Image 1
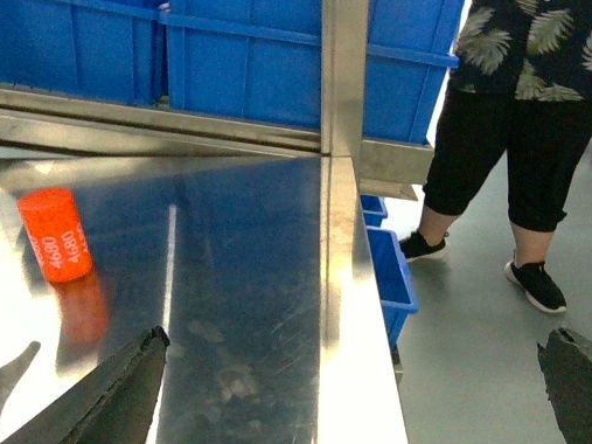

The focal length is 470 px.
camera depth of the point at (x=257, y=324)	414 mm
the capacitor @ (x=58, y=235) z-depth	445 mm
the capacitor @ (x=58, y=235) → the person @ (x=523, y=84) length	1324 mm
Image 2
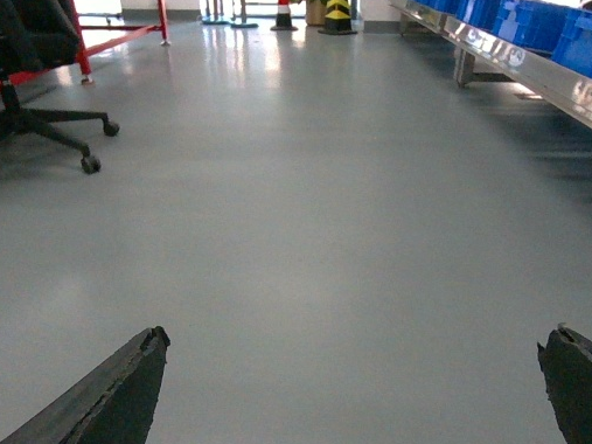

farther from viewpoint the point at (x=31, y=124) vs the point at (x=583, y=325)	the point at (x=31, y=124)
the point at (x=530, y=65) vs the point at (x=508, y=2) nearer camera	the point at (x=530, y=65)
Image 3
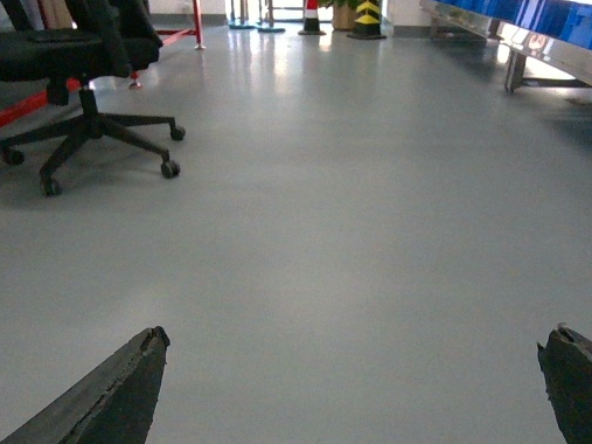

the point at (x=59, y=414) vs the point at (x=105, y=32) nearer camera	the point at (x=59, y=414)
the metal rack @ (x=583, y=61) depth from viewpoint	1663 mm
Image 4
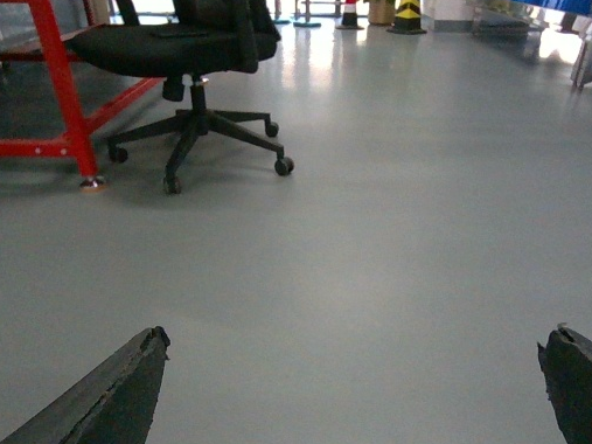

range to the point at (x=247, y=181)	1558 mm
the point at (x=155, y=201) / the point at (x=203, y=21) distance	711 mm
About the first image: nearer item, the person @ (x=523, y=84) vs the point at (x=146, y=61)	the point at (x=146, y=61)
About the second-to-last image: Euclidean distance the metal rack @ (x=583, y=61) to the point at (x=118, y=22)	1616 mm
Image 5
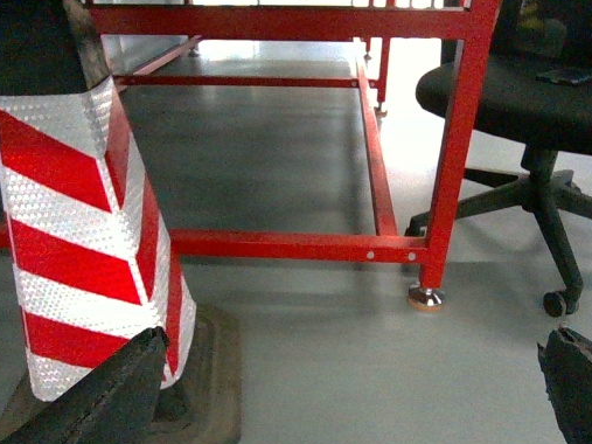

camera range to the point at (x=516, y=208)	1367 mm
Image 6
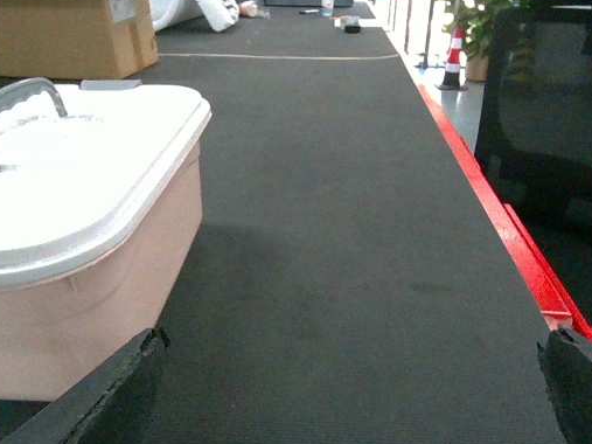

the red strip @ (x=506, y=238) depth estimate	552 mm
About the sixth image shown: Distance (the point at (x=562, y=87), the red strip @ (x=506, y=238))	873 mm
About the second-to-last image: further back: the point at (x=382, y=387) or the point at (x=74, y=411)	the point at (x=382, y=387)
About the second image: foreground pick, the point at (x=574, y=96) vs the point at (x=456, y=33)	the point at (x=574, y=96)
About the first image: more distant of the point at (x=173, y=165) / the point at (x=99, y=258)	the point at (x=173, y=165)
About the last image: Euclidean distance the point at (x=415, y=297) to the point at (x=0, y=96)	388 mm
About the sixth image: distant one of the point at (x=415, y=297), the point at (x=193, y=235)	the point at (x=193, y=235)
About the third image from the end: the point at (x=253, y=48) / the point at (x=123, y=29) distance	486 mm
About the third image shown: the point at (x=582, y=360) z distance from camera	82 mm
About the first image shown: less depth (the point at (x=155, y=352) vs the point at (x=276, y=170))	the point at (x=155, y=352)
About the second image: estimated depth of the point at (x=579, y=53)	1332 mm
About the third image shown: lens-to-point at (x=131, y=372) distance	86 mm
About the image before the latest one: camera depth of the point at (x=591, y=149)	772 mm
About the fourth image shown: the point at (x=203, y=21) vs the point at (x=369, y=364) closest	the point at (x=369, y=364)
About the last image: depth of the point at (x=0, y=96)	356 mm
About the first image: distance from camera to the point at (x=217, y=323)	416 mm
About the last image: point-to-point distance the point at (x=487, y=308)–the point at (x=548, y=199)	1006 mm
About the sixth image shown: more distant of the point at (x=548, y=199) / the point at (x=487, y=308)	the point at (x=548, y=199)
